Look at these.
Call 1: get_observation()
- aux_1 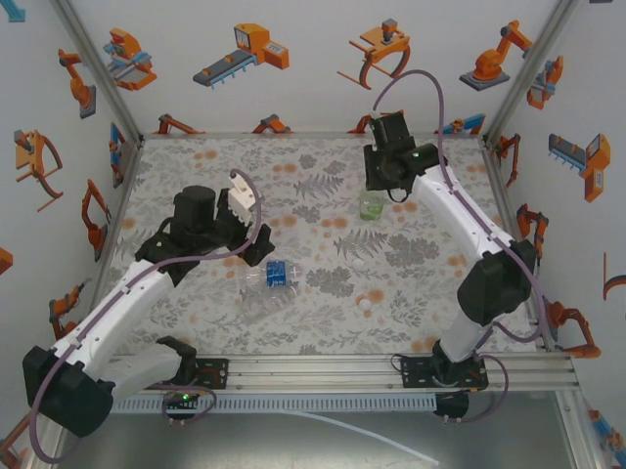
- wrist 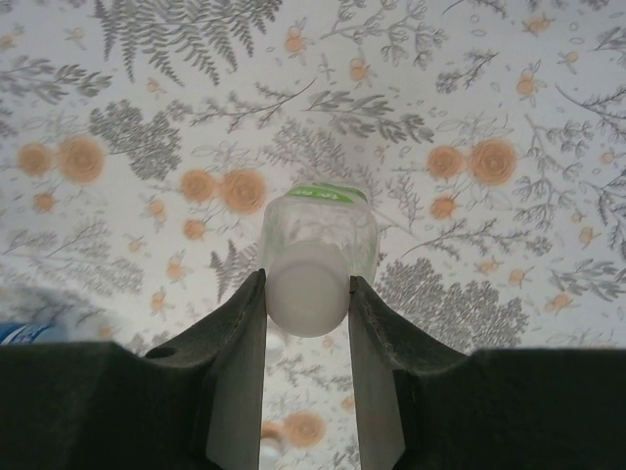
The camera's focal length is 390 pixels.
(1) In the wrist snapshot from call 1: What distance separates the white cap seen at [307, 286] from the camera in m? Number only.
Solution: 0.139
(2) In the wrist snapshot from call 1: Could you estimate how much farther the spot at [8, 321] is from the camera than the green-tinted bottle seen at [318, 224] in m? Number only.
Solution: 0.187
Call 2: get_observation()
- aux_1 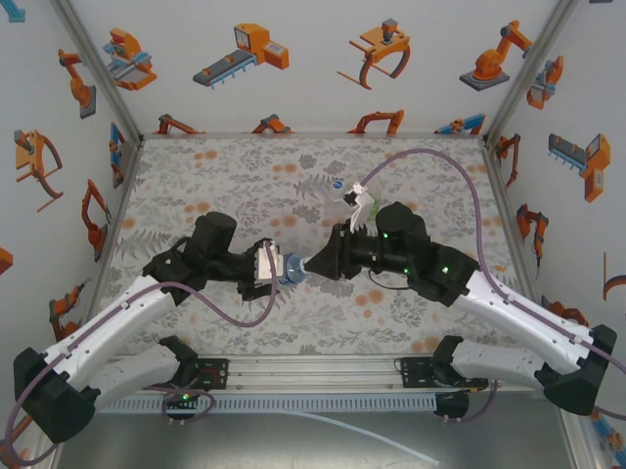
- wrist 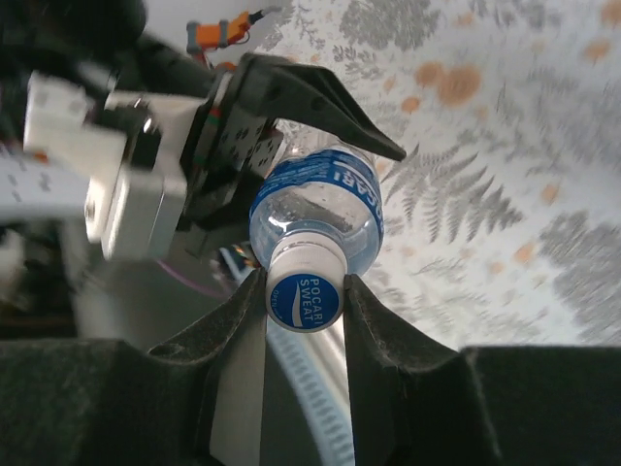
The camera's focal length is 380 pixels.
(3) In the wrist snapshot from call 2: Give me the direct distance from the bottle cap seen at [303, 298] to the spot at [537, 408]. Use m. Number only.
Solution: 0.101
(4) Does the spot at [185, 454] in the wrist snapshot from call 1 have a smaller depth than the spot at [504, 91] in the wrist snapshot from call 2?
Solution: Yes
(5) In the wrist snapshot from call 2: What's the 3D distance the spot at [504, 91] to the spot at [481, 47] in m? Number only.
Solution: 0.062
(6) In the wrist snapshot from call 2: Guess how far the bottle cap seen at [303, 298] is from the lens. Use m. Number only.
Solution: 0.130
